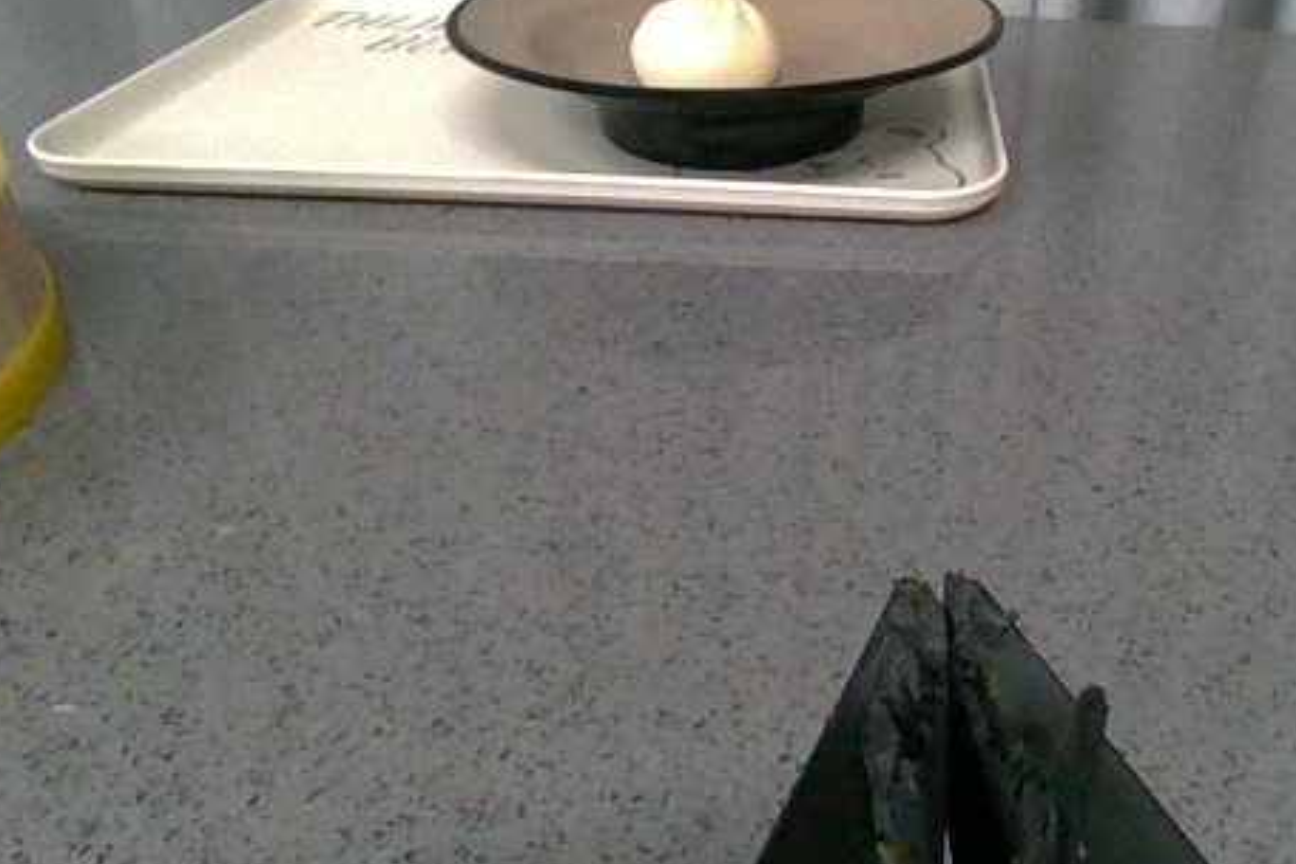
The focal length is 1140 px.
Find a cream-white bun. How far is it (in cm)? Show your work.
Position in the image: (700, 41)
Edge pixels: (635, 36), (774, 36)
Size in the image = 774 - 635 = 139 px
Physical size ≈ 5.4 cm
Depth = focal length × physical size / size in the image = 1140 × 5.4 / 139 = 44.3 cm
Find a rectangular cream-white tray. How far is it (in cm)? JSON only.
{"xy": [328, 92], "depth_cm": 52.3}
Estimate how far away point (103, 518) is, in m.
0.27
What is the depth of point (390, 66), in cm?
55.8
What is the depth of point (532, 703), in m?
0.22
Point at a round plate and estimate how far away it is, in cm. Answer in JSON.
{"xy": [865, 27], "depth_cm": 51.0}
